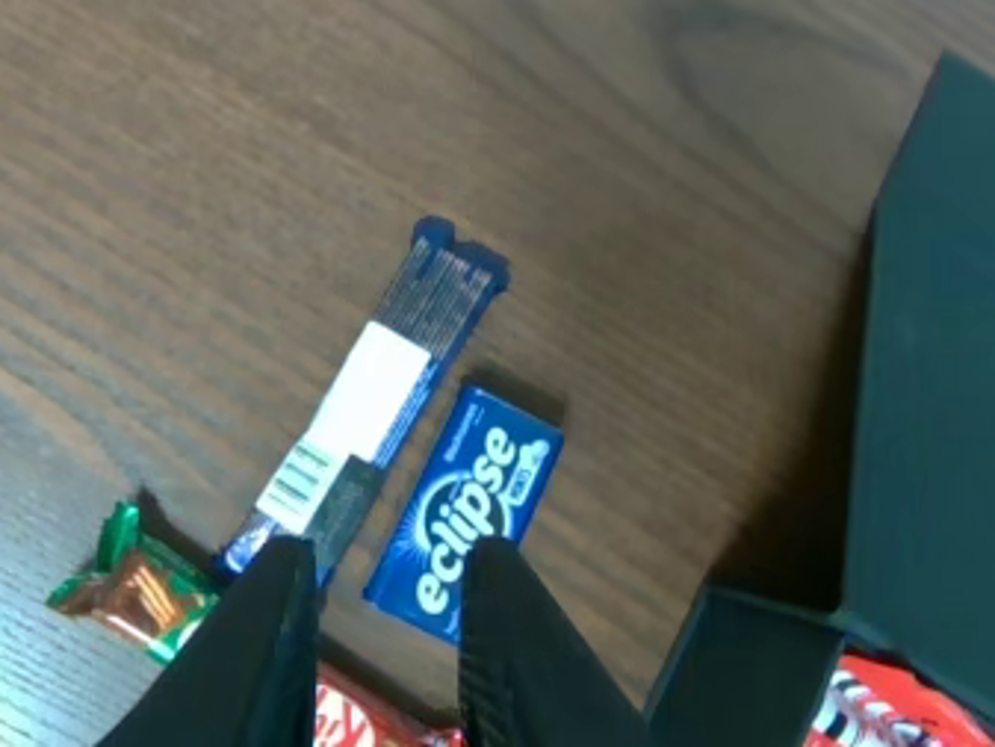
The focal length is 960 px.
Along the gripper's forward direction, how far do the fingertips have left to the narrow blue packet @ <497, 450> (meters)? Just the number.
0.184
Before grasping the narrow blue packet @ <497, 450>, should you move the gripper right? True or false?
true
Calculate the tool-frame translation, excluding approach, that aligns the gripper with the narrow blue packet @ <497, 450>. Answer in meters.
right 0.038; down 0.127
